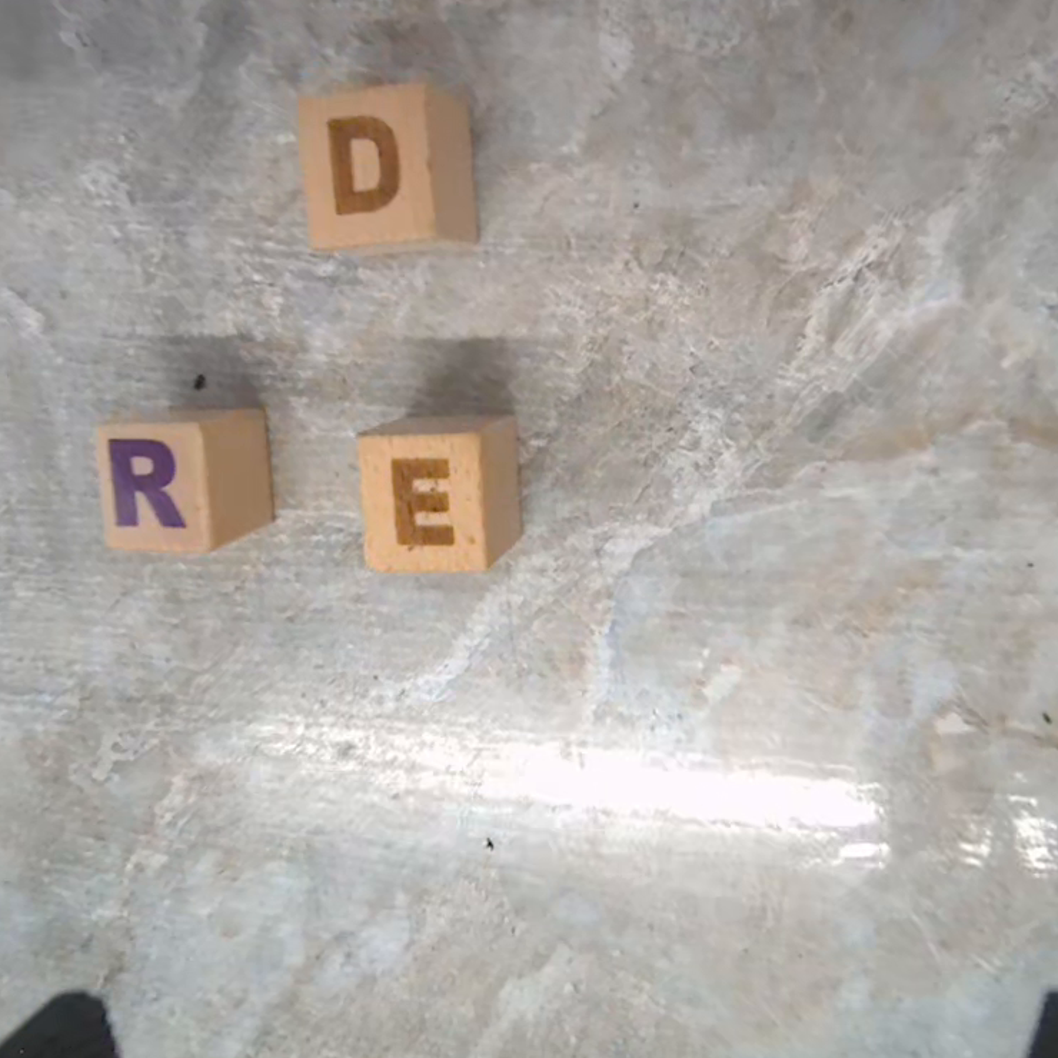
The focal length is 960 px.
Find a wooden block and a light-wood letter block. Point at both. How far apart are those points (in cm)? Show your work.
Wooden block: at (436, 469), depth ≈ 21.2 cm
Light-wood letter block: at (179, 469), depth ≈ 22.6 cm
Offset in the image plane ≈ 6.2 cm
Depth offset = 22.6 - 21.2 = 1.4 cm
Straight-line distance = √(offset in the image plane² + depth offset²) = √(6.2² + 1.4²) = 6.4 cm
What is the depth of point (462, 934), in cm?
26.7
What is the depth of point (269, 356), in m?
0.249
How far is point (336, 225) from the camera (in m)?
0.207
